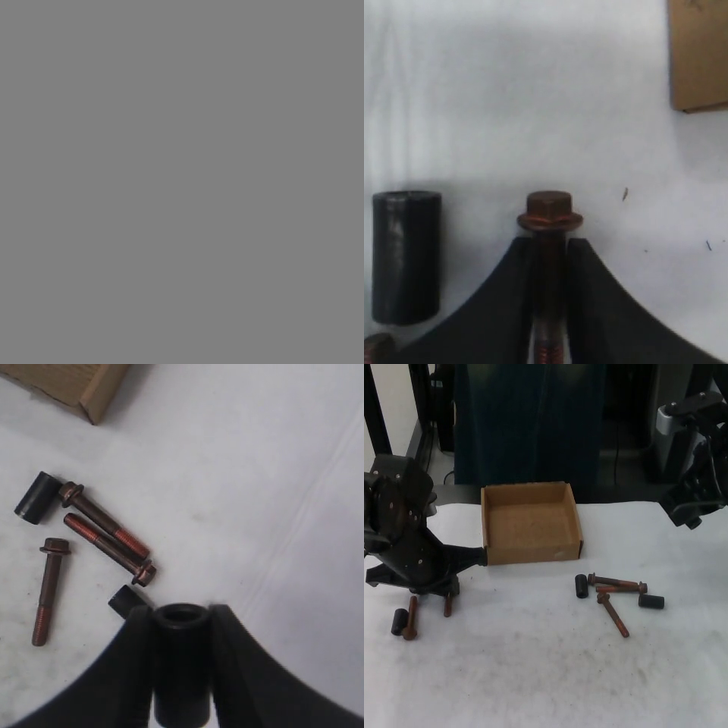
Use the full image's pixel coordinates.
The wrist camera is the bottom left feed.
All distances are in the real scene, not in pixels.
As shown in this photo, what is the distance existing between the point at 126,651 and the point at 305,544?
203 mm

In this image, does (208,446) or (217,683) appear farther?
(208,446)

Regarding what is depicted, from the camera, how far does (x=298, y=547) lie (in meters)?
0.263

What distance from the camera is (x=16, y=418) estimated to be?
26.4 centimetres

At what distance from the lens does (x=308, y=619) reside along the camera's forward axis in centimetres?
26.3

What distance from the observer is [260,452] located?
0.862ft

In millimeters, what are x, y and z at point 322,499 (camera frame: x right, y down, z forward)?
(99, -33, 263)

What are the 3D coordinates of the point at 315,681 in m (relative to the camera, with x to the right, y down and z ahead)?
(0.092, 0.094, 0.263)

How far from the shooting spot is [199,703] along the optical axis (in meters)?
0.109

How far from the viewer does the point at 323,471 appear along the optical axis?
0.861 feet

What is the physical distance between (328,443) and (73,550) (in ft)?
0.641

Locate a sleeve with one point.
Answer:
(182, 667)

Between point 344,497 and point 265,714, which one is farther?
point 344,497

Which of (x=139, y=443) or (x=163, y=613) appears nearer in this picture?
(x=163, y=613)

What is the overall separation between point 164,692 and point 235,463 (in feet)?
0.621

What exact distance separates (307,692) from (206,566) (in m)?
0.192

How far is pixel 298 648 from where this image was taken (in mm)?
263

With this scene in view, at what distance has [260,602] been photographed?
26.3 centimetres
